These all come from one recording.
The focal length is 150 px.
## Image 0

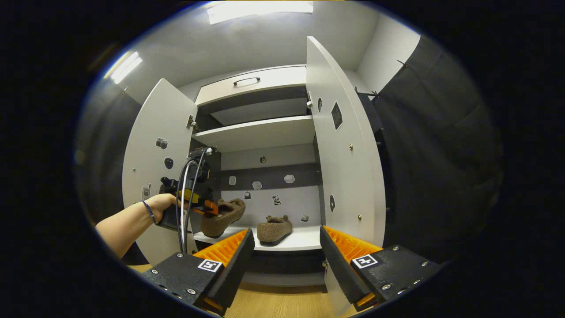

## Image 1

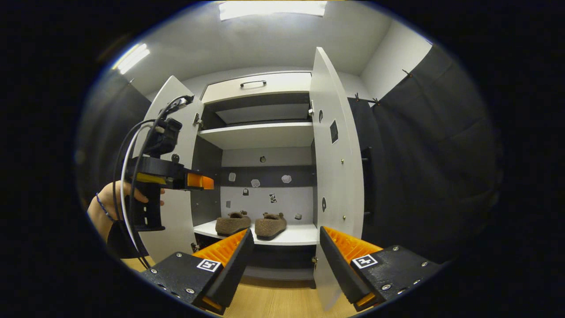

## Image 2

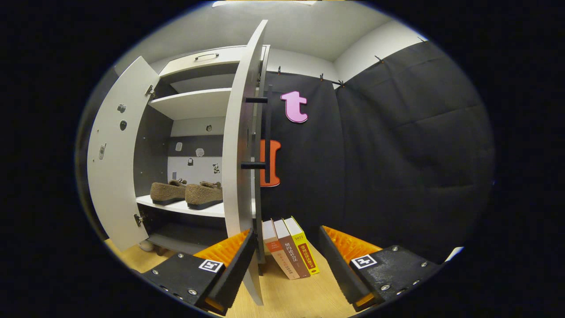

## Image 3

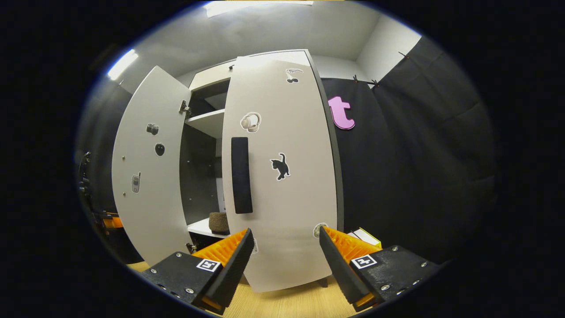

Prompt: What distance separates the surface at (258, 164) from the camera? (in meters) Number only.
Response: 0.321

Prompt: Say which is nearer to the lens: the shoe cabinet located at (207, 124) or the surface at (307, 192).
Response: surface at (307, 192)

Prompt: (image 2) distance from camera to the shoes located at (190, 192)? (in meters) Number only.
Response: 0.352

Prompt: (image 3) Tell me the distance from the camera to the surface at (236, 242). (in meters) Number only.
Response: 0.118

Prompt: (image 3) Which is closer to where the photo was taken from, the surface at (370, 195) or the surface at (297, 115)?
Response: surface at (297, 115)

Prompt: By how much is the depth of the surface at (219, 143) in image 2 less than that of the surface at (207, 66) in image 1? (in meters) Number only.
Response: 0.852

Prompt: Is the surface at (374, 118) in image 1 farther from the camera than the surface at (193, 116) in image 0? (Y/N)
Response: Y

